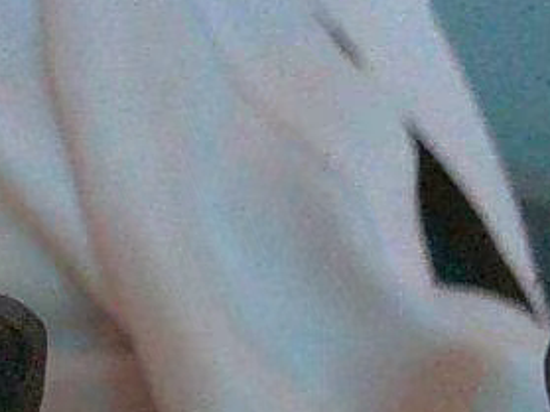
**Checking: how far is the point at (30,34) from my camera right now? No need to be exact.**
About 17 cm.

**I'm trying to tell which is farther from the camera, the point at (184,79) or the point at (320,405).**
The point at (184,79).

**What depth would a depth sensor at the camera report for the point at (452,363)? No need to be exact.**
About 13 cm.

**the depth at the point at (416,387)? No need to be exact.**
About 13 cm.

**How far is the point at (387,18) from where the picture was taken? No need to be exact.**
About 19 cm.

**Give me the depth of the point at (434,150). No need to be exact.**
About 18 cm.

